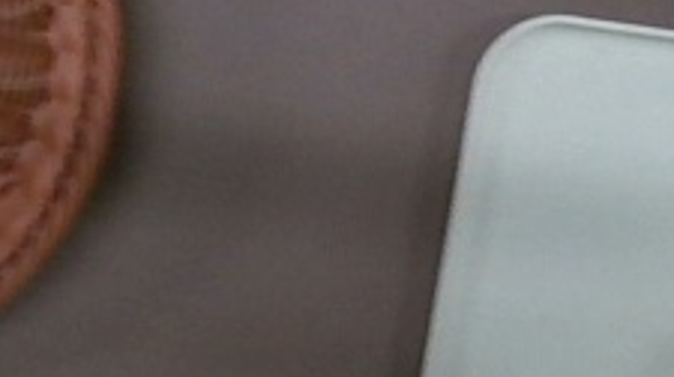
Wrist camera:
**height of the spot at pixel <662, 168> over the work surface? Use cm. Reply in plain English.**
Relative to the work surface, the height of the spot at pixel <662, 168> is 0.0 cm.

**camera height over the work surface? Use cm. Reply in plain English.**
The camera is 50.2 cm above the work surface.

